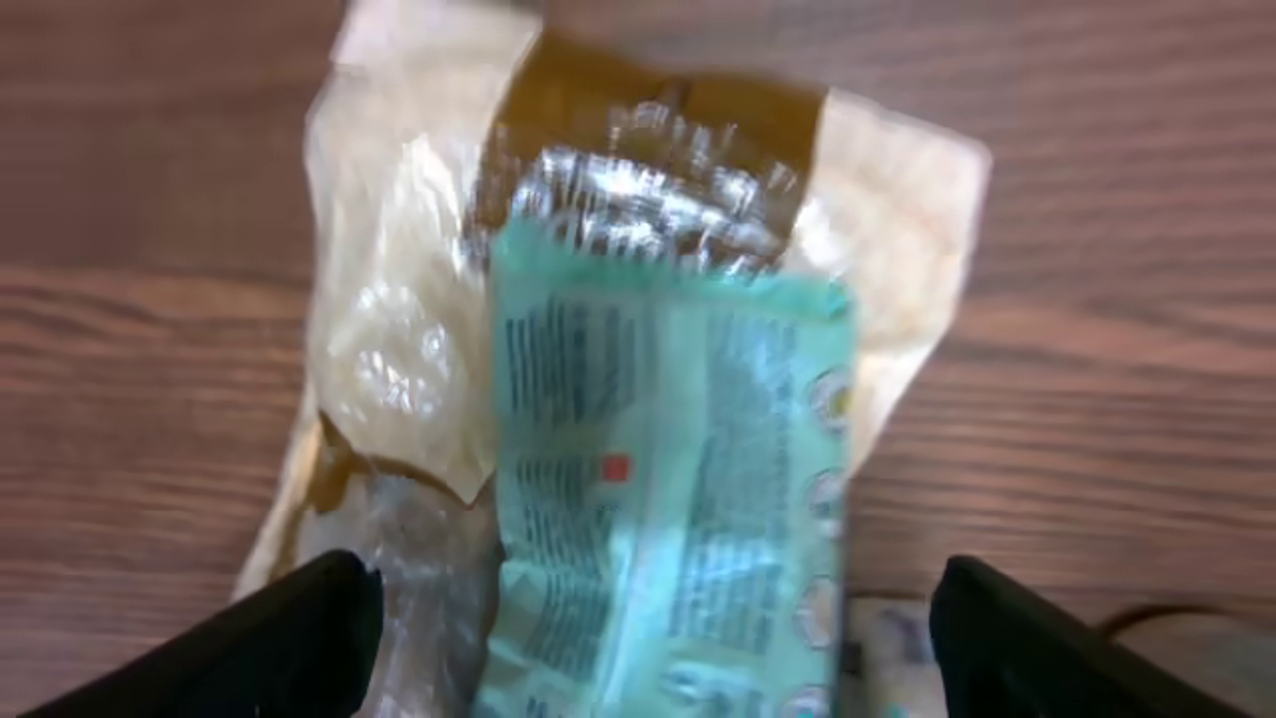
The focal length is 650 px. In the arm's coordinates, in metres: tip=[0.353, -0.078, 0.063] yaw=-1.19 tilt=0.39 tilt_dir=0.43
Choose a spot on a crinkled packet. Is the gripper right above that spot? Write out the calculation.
Crinkled packet: at (658, 459)
Where the gripper would land: (638, 540)
Gap right in the image ≈ 0.003 m
Gap up in the image ≈ 0.014 m
Image right, in the arm's axes = (cos(yaw), sin(yaw)) = (cos(-1.19), sin(-1.19)) = (0.372, -0.928)
Image up, in the arm's axes = (-sin(yaw), cos(yaw)) = (0.928, 0.372)
Move = gap right × image right + gap up × image up = 0.003 × (0.372, -0.928) + 0.014 × (0.928, 0.372) = (0.014, 0.002) m
Goal = tip + move = (0.353, -0.078) + (0.014, 0.002) = (0.367, -0.076) m
Length of the move = √(0.014² + 0.002²) = 0.014 m
Lined up (within 0.02 m)? 0.014 < 0.02, so yes
